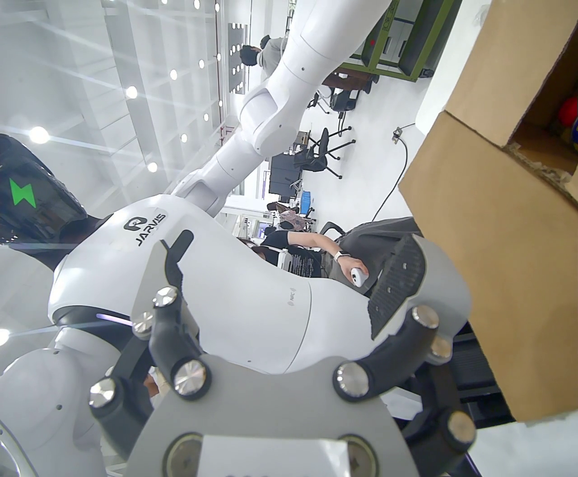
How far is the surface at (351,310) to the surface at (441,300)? 39.2 cm.
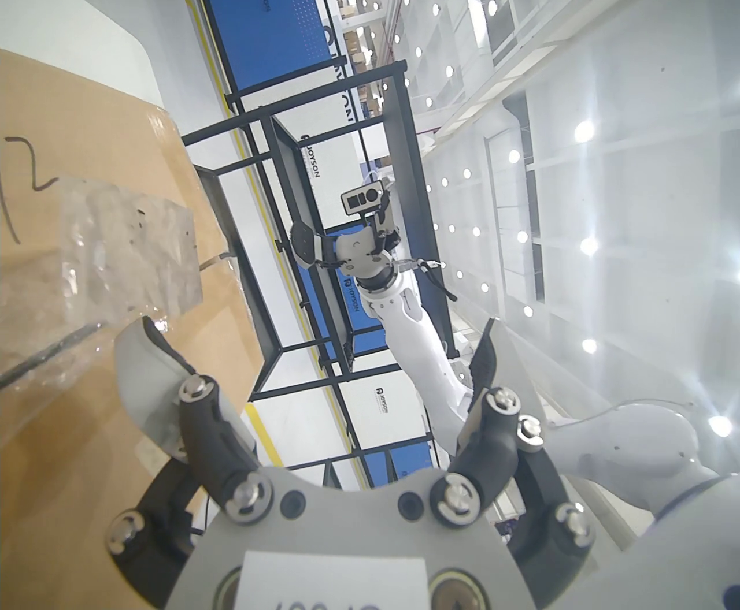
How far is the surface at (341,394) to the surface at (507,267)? 403.2 cm.
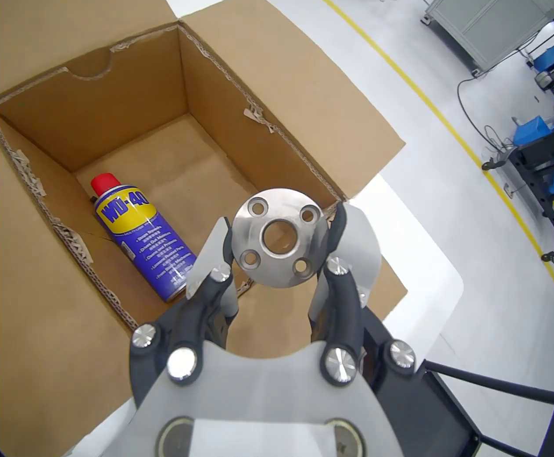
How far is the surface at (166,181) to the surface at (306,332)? 30.4 cm.
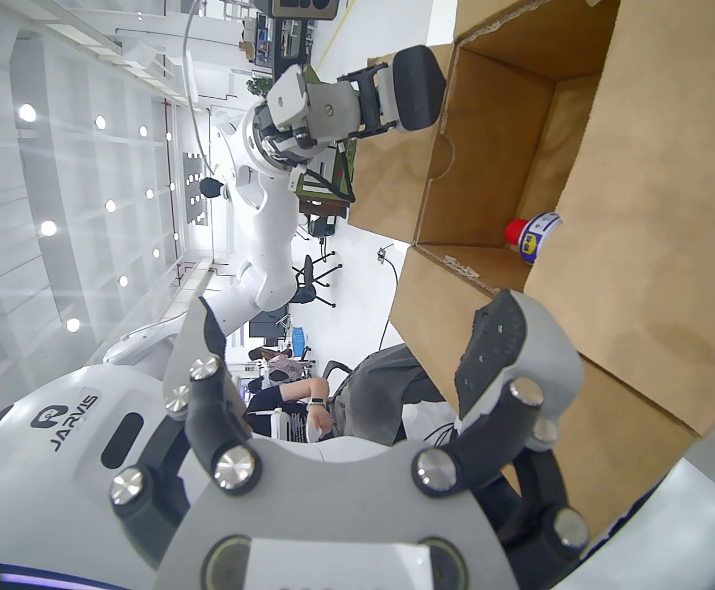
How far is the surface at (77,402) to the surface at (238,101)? 693.8 cm.
